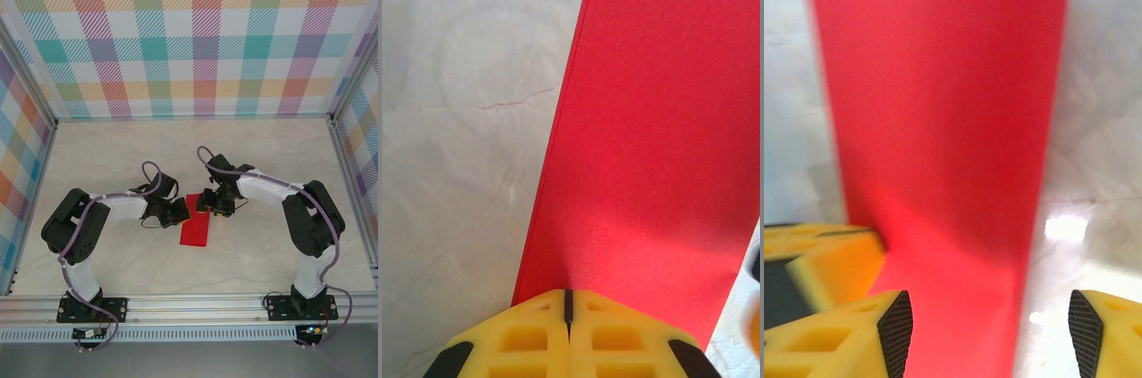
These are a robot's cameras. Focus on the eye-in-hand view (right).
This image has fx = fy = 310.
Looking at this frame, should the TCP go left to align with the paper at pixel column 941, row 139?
Yes.

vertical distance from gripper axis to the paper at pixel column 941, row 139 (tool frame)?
40 mm up.

